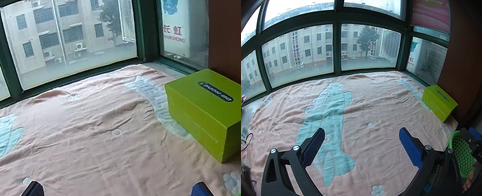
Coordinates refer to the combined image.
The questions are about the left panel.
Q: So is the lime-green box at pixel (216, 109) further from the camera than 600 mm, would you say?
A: no
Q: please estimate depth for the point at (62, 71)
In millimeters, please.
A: around 816 mm
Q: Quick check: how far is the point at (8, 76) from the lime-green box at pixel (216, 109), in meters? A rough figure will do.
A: around 0.73 m
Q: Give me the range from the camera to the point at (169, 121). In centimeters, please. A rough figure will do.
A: around 46 cm
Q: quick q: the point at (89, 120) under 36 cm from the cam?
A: no
